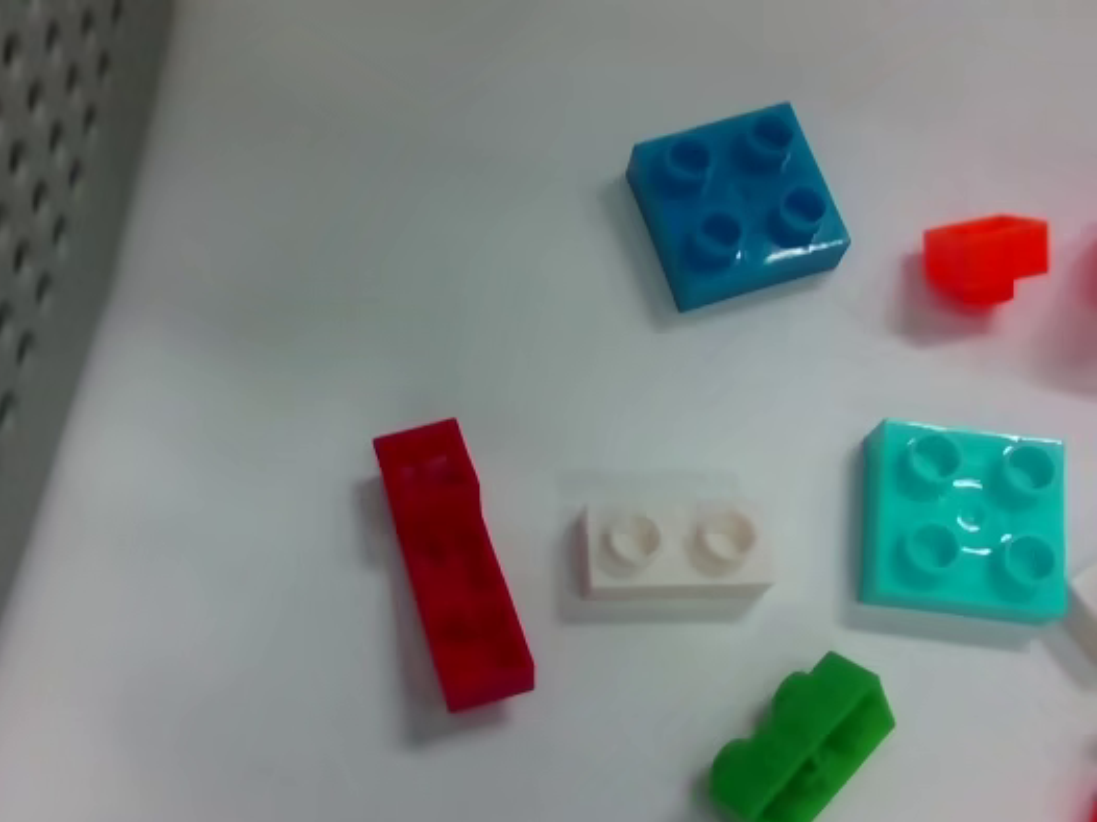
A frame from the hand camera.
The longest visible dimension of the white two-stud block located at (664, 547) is 3.1 cm.
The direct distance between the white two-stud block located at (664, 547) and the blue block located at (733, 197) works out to 6.9 cm.
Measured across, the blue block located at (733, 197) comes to 3.3 cm.
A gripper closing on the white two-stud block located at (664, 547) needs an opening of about 1.7 cm.
